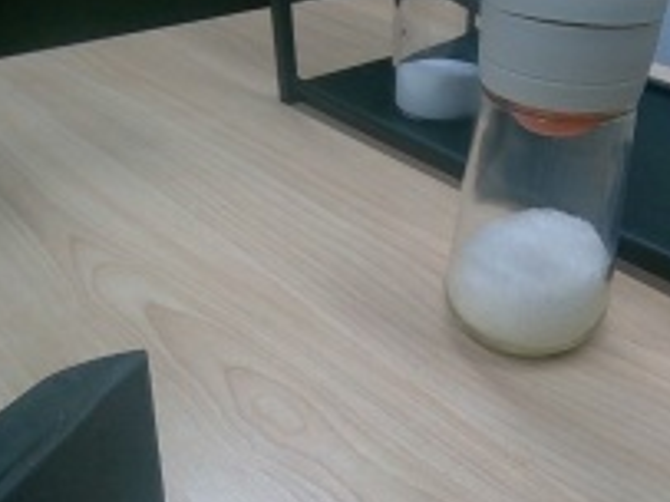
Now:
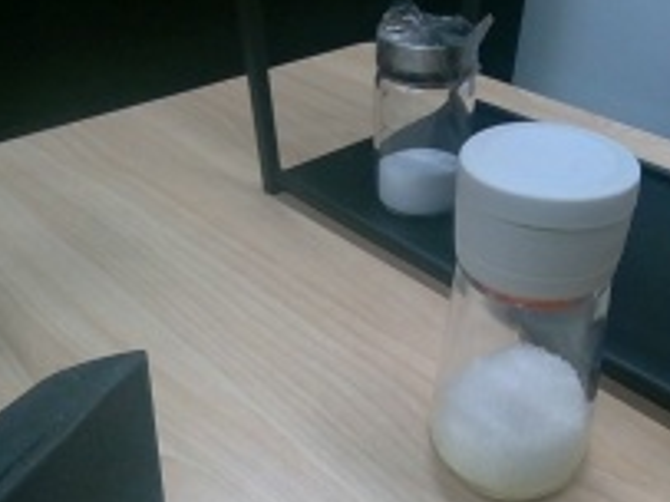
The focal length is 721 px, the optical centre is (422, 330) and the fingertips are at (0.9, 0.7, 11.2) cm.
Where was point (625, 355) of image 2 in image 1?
[642, 234]
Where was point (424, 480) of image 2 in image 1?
[438, 339]
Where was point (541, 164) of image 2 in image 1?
out of view
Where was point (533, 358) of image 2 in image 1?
[552, 219]
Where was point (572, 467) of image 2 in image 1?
[590, 321]
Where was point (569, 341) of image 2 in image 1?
[589, 202]
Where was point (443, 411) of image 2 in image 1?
[461, 264]
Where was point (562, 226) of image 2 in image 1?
[591, 20]
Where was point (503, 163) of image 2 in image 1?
out of view
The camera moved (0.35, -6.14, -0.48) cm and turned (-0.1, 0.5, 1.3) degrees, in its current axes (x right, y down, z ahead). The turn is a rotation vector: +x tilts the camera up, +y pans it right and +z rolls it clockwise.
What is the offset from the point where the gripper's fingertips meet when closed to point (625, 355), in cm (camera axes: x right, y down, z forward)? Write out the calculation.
Match in image 1: (642, 234)
Lens distortion: small
Corrected for the turn = (642, 234) rotated by (0.1, -0.5, -1.3) degrees = (633, 228)
Shift in y = 228 − 355 = -127 px
Pixels from centre = 228 − 330 = -102 px
Depth = (focal length × move down − pixels from centre × move ahead) / shift = (721 × (-6.14) − (-102) × (-0.48)) / (-127) = (-4426.94 − 48.96) / (-127) = -4475.9 / (-127) = 35.2 cm
Right of the camera = (x − centre x) × depth / focal length = (625 − 422) × 35.2 / 721 = 9.9 cm
Down from the camera = (y − centre y) × depth / focal length = (355 − 330) × 35.2 / 721 = 1.2 cm
Offset = (right, down, depth) − fingertips = (9.9, 1.2, 35.2) − (0.9, 0.7, 11.2) = (9.0, 0.5, 24.0) cm
Would the fingertips close on that exact spot? no
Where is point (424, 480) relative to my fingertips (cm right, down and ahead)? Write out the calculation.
Match in image 1: (438, 339)
Lens distortion: small
Corrected for the turn = (438, 339) rotated by (0.1, -0.5, -1.3) degrees = (432, 337)
Shift in y = 337 − 480 = -143 px
Pixels from centre = 337 − 330 = 7 px
Depth = (focal length × move down − pixels from centre × move ahead) / shift = (721 × (-6.14) − 7 × (-0.48)) / (-143) = (-4426.94 − (-3.36)) / (-143) = -4423.58 / (-143) = 30.9 cm
Right of the camera = (x − centre x) × depth / focal length = (424 − 422) × 30.9 / 721 = 0.1 cm
Down from the camera = (y − centre y) × depth / focal length = (480 − 330) × 30.9 / 721 = 6.4 cm
Offset = (right, down, depth) − fingertips = (0.1, 6.4, 30.9) − (0.9, 0.7, 11.2) = (-0.8, 5.7, 19.7) cm
Would the fingertips close on that exact spot? no
